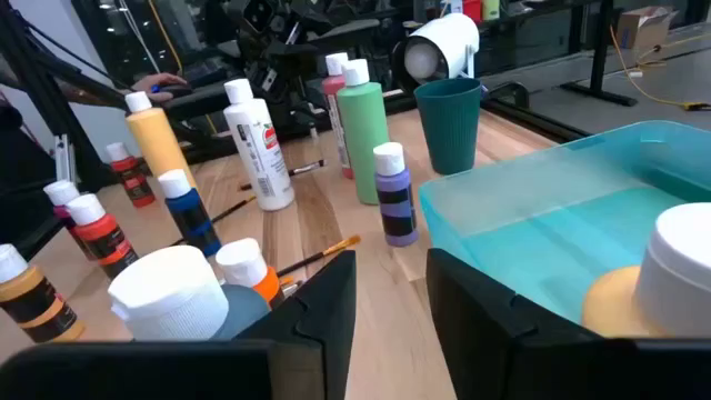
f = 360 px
1. Suppose we store range-from-camera for the lilac-blue bottle @ (393, 187) and the white cap @ (169, 300). Which gets the maximum of the two ranges, the white cap @ (169, 300) or the lilac-blue bottle @ (393, 187)?
the lilac-blue bottle
2. Which side of the lilac-blue bottle @ (393, 187), right or left from the camera's view, is nearer to the blue paint bottle @ (183, 201) for a hand to reach in?
left
3. If the white cap @ (169, 300) drifted to the right in the image and the lilac-blue bottle @ (393, 187) didn't move, would the two get closer horizontally?
yes
4. Someone directly behind the camera, looking where it looks, wants to face the blue paint bottle @ (183, 201). Should they turn right or left?
left
5. Of the two upright gridlines in a rule-of-thirds overlay, which one, right or left, is more distant from the white cap @ (169, 300)?
right
